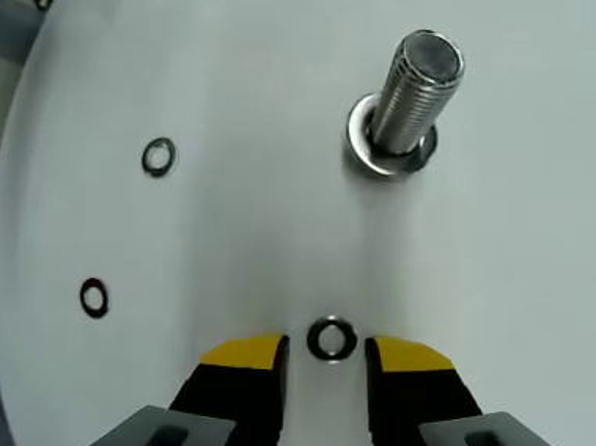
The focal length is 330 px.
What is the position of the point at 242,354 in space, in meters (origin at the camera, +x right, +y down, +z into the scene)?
(-0.016, 0.039, 0.092)

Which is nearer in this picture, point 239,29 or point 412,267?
point 412,267

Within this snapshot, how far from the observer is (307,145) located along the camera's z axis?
0.451 ft

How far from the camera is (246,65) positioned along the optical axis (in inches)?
5.73

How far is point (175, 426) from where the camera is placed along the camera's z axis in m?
0.062

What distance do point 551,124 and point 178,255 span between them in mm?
192

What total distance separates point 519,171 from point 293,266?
112 millimetres

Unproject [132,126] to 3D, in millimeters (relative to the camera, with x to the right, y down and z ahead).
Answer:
(-82, -46, 145)

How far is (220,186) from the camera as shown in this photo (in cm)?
13.7

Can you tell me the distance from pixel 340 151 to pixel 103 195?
0.372ft

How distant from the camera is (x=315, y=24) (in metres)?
0.147

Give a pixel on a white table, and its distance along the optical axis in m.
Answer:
(551, 283), 0.121 m

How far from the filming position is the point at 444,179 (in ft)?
0.430

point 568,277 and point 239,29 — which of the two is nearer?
point 568,277

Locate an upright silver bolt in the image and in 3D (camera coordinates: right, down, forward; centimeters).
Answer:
[404, 110], at (3.1, -3.2, 8.8)

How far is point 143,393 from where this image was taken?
0.415ft

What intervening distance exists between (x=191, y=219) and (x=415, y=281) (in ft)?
0.315

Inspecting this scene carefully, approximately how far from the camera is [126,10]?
159mm

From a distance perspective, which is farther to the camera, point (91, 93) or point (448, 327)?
point (91, 93)
